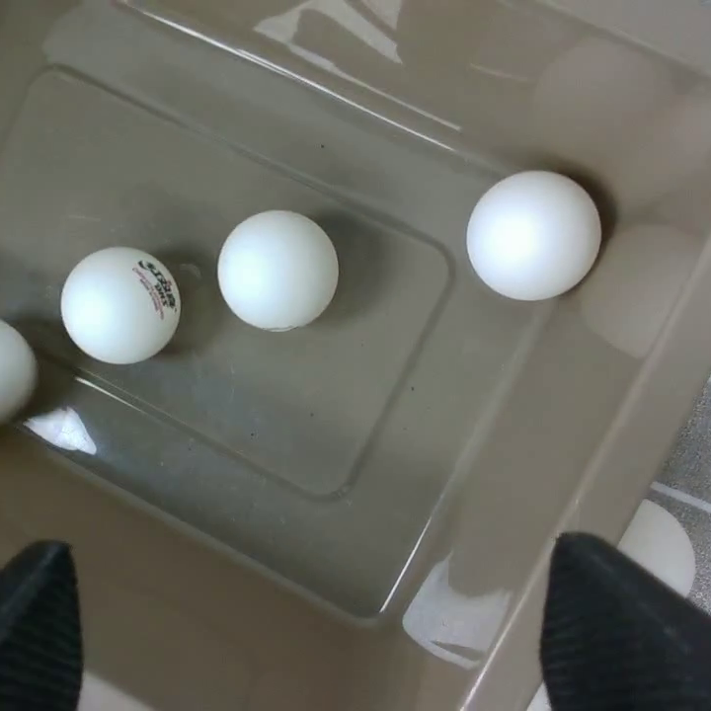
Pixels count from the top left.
To fit around the ball seen at x=120, y=292, the fingers should spread 40 mm.
From the lens, the ball seen at x=120, y=292 is about 296 mm away.
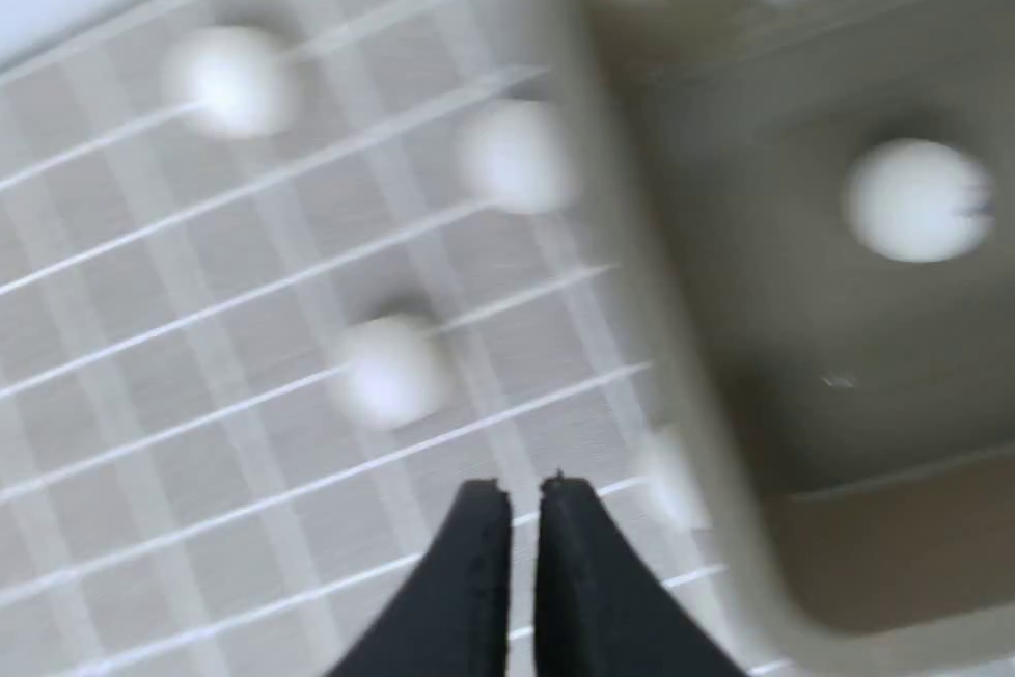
From the lens, the ball seen at x=919, y=185 is about 314 mm away.
